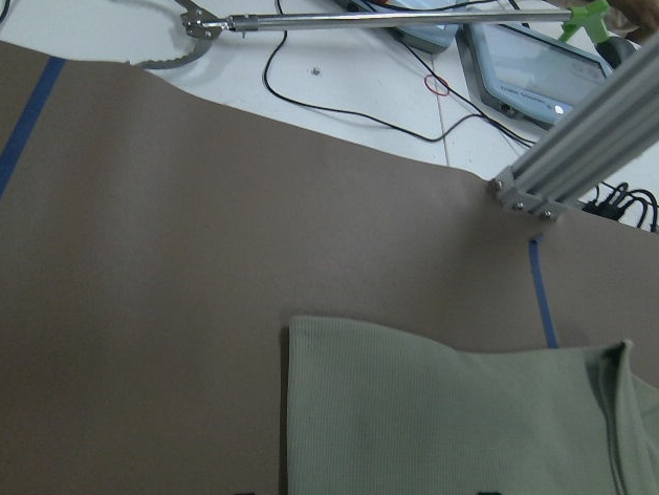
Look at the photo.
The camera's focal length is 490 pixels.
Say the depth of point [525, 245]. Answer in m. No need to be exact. ~0.43 m.
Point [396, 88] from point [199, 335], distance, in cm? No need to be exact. ~49 cm.
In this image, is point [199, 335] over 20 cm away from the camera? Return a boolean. True
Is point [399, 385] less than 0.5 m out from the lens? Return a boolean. True
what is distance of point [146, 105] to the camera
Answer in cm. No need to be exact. ~35 cm.
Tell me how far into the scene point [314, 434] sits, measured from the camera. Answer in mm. ~276 mm.
